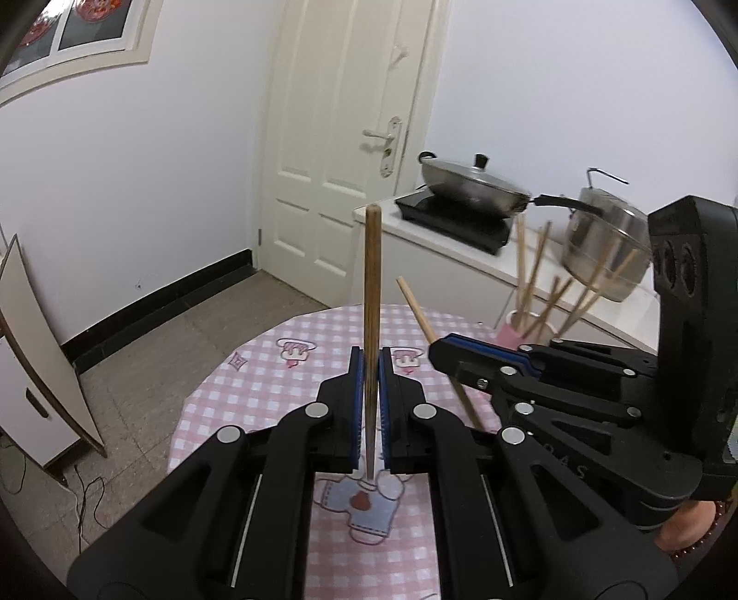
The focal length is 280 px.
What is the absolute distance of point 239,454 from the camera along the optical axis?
0.057 m

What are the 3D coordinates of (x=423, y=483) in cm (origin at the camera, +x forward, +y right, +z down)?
(23.2, 5.2, 19.8)

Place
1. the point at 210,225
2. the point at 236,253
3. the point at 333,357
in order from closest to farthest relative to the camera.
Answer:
the point at 333,357
the point at 210,225
the point at 236,253

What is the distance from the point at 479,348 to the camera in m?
0.137

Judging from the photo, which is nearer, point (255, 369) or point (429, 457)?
point (429, 457)

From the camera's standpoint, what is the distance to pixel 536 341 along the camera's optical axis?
26.9cm

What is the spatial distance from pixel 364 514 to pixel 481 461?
8.42 inches

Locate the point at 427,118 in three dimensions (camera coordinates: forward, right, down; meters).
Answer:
(0.901, 0.204, -0.602)

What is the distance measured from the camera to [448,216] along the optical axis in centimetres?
63.3

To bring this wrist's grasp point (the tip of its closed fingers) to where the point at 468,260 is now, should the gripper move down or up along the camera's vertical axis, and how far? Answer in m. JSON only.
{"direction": "up", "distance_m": 0.084}

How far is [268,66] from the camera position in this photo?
1.107 meters

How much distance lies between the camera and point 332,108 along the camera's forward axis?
42.07 inches

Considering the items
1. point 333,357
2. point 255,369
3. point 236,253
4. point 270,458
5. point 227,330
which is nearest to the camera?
point 270,458

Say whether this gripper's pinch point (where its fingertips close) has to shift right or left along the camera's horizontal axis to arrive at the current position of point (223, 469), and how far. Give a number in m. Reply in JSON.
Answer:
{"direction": "left", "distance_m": 0.035}

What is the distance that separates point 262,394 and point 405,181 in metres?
0.958

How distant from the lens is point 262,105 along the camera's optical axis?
1226mm

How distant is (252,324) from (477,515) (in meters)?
1.443

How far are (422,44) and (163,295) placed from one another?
5.533 feet

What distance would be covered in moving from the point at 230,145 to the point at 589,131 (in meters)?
1.606

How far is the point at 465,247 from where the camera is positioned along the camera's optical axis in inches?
23.25

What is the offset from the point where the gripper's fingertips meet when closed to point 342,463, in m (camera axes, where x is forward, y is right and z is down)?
(-0.064, -0.008, 0.014)

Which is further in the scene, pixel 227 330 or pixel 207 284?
pixel 207 284

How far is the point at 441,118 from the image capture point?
2.886 feet

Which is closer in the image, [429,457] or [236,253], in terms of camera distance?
[429,457]

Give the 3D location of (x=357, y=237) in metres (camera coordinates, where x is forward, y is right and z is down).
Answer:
(0.677, -0.033, -0.113)

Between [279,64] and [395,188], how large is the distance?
92.9 cm

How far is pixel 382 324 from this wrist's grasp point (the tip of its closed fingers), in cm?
30.8
